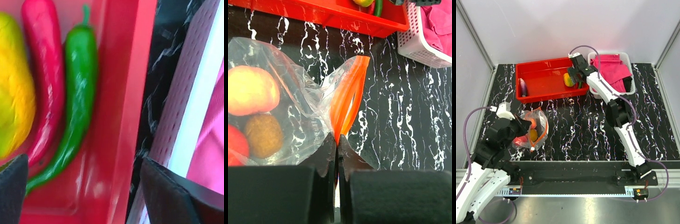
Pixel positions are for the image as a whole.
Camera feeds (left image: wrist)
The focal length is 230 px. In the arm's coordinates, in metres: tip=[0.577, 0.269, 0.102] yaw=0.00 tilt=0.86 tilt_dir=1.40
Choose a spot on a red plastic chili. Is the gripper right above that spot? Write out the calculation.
Red plastic chili: pixel (45, 77)
Going straight down, the gripper lands at: (70, 151)
Gap right in the image ≈ -0.022 m
Gap up in the image ≈ 0.064 m
Image right, in the arm's axes = (cos(yaw), sin(yaw)) = (cos(0.00), sin(0.00)) = (1.000, 0.000)
Image up, in the arm's axes = (-sin(yaw), cos(yaw)) = (0.000, 1.000)
Move = gap right × image right + gap up × image up = -0.022 × (1.000, 0.000) + 0.064 × (0.000, 1.000) = (-0.022, 0.064) m
Target = tip + move = (0.577, 0.269) + (-0.022, 0.064) = (0.555, 0.333) m
Distance to move = √((-0.022)² + 0.064²) = 0.068 m
Lined up (within 0.02 m)? 0.068 ≥ 0.02, so no
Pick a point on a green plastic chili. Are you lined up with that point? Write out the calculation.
Green plastic chili: pixel (77, 87)
Going straight down, the gripper lands at: (70, 151)
Gap right in the image ≈ 0.004 m
Gap up in the image ≈ 0.055 m
Image right, in the arm's axes = (cos(yaw), sin(yaw)) = (cos(0.00), sin(0.00)) = (1.000, 0.000)
Image up, in the arm's axes = (-sin(yaw), cos(yaw)) = (0.000, 1.000)
Move = gap right × image right + gap up × image up = 0.004 × (1.000, 0.000) + 0.055 × (0.000, 1.000) = (0.004, 0.055) m
Target = tip + move = (0.577, 0.269) + (0.004, 0.055) = (0.581, 0.324) m
Distance to move = √(0.004² + 0.055²) = 0.055 m
Lined up (within 0.02 m)? 0.055 ≥ 0.02, so no
